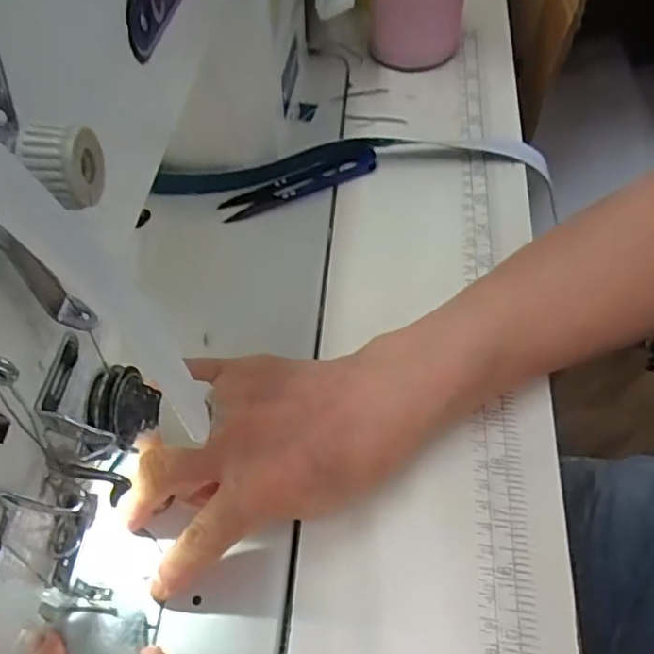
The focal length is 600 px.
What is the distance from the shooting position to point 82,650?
0.23 metres

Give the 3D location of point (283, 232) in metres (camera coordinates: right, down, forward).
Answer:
(-0.028, -0.060, 0.393)

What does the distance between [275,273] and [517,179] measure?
0.581ft

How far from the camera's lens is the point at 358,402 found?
256mm

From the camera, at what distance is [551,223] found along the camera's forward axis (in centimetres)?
45.2

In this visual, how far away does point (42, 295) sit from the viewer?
136 millimetres

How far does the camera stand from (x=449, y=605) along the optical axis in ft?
0.83

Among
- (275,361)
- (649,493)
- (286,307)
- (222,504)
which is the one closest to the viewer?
(222,504)

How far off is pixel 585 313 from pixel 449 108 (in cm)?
21.6

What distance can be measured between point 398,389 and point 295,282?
0.16m

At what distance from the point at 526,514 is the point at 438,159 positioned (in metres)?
0.24

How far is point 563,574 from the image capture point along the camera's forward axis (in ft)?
0.85

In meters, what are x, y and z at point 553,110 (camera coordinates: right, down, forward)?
(0.224, -0.213, 0.619)

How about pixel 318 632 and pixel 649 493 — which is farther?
pixel 649 493

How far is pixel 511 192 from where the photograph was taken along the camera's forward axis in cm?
42.9

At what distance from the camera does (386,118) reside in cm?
43.2

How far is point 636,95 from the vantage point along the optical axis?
2.251ft

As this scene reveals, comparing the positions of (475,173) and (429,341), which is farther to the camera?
(475,173)

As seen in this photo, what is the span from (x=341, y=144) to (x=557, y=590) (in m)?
0.28

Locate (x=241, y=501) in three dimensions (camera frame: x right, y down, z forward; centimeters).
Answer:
(-3.4, 6.9, 23.5)

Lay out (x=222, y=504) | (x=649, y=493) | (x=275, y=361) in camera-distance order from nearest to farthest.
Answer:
(x=222, y=504)
(x=275, y=361)
(x=649, y=493)

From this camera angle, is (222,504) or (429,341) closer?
(222,504)

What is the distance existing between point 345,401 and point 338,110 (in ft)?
0.88
